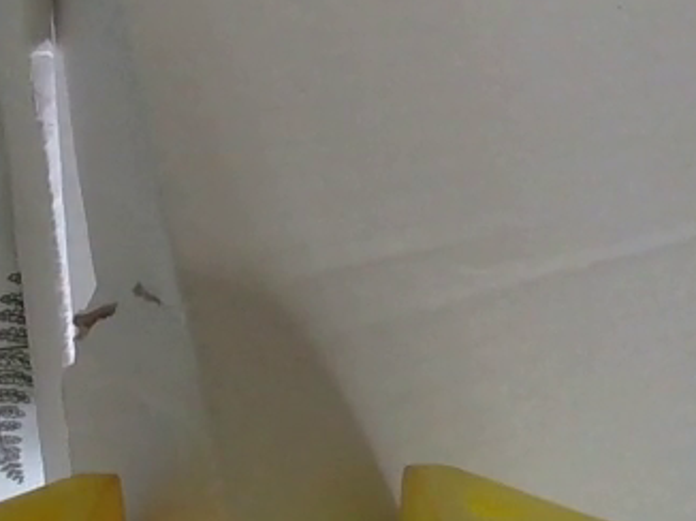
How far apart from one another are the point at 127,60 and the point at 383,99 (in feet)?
0.109

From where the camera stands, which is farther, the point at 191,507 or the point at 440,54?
the point at 440,54

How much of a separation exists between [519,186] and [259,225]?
0.135ft

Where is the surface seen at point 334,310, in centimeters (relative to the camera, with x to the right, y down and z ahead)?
(-0.2, 0.6, 9.9)

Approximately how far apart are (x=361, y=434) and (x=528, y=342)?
0.030 meters

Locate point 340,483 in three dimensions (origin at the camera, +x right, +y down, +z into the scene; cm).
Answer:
(-0.1, 2.5, 9.7)

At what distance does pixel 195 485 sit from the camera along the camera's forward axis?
0.091 metres

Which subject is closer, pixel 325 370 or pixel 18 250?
pixel 325 370

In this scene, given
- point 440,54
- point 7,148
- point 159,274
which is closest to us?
point 159,274

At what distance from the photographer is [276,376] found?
0.094m

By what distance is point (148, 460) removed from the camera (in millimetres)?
97

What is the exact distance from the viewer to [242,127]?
0.095 meters

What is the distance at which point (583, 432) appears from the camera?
121mm

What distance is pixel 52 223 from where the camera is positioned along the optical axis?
0.441 ft

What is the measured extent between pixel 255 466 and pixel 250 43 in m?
0.048

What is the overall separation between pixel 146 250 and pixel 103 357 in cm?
1.9

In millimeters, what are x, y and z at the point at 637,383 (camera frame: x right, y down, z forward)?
(41, 18, 128)

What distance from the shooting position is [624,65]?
0.132 meters

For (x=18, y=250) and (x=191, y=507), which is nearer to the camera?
(x=191, y=507)

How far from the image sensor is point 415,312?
0.348 ft

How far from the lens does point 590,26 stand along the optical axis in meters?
0.128

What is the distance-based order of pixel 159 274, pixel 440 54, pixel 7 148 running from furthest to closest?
pixel 7 148 → pixel 440 54 → pixel 159 274

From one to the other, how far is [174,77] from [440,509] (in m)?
0.053
